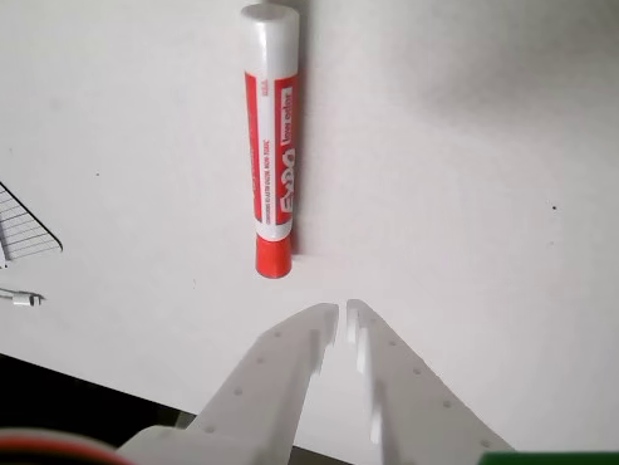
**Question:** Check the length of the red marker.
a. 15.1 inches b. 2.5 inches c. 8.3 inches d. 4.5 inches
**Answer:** d

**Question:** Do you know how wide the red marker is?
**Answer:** 0.7 inches

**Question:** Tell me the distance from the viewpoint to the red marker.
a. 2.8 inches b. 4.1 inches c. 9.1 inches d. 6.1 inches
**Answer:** d

